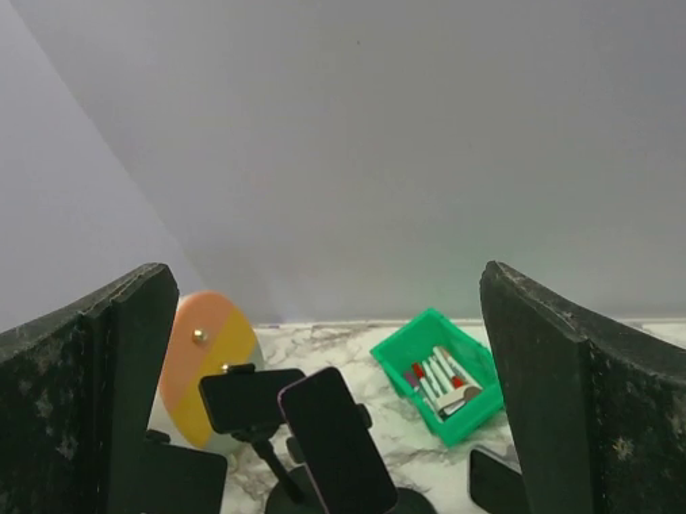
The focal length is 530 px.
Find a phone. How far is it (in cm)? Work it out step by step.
Position in the image: (351, 479)
Endpoints: (306, 465), (370, 436)
Apparent size = √((370 − 306)² + (465 − 436)²) = 70 px
Physical size ≈ 6.9 cm
Distance = focal length × physical size / apparent size = 530 × 6.9 / 70 = 52.2 cm
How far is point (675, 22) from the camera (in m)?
0.531
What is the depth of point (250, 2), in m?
0.700
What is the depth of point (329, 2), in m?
0.660
